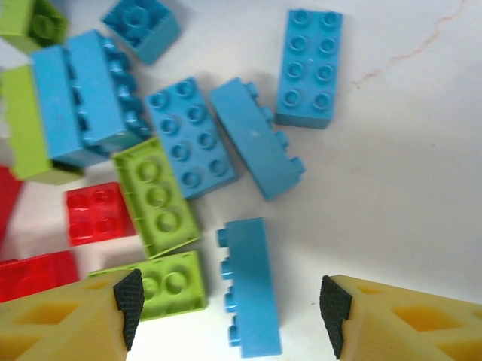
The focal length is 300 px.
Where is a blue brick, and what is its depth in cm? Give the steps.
Position in the image: (309, 77)
Endpoints: (282, 65), (336, 71)
Apparent size = sqrt((336 - 282)**2 + (71 - 65)**2) = 54 px
True size ~ 3.0 cm
Distance from the camera = focal length * true size / apparent size = 300 * 3.0 / 54 = 16.7 cm
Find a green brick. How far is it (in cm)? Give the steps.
Position in the image: (163, 217)
Endpoints: (133, 147), (175, 247)
Apparent size = sqrt((175 - 133)**2 + (247 - 147)**2) = 108 px
True size ~ 6.3 cm
Distance from the camera = focal length * true size / apparent size = 300 * 6.3 / 108 = 17.5 cm
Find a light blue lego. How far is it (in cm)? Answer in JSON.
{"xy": [146, 25], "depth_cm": 17.3}
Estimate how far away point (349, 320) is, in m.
0.07
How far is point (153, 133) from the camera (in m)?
0.18
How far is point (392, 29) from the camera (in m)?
0.18
